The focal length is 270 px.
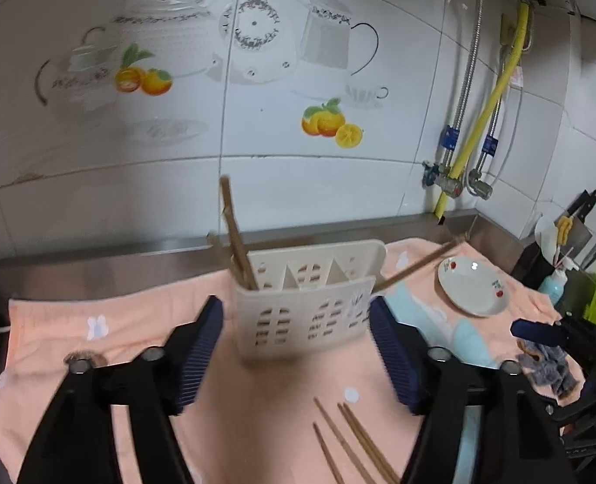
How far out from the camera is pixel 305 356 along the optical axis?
0.338 m

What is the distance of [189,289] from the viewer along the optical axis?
0.331m

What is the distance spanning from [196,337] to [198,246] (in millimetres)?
253

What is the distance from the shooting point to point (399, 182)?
0.444 metres

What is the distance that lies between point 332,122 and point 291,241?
174mm

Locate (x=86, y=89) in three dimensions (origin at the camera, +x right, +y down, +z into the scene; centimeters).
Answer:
(-22.4, -15.8, 18.1)

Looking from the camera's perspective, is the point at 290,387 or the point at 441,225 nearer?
the point at 290,387

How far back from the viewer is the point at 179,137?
0.264 meters

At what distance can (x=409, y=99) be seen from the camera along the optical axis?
35.2 centimetres

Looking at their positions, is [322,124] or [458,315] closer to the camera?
[322,124]

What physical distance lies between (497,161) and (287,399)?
69.3cm

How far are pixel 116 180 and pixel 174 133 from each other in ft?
0.296

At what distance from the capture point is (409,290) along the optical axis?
0.488 m

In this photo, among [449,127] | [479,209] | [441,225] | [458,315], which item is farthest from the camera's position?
[479,209]

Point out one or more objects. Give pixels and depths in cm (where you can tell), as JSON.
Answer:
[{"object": "peach towel", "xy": [141, 342]}, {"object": "yellow hose", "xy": [492, 102], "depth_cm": 34.3}, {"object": "cream plastic utensil caddy", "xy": [307, 316], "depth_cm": 28.3}]

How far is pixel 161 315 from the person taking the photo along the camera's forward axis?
31.3 cm

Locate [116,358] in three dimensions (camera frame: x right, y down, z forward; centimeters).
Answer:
(-23.5, 15.4, 26.6)

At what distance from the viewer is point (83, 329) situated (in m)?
0.279
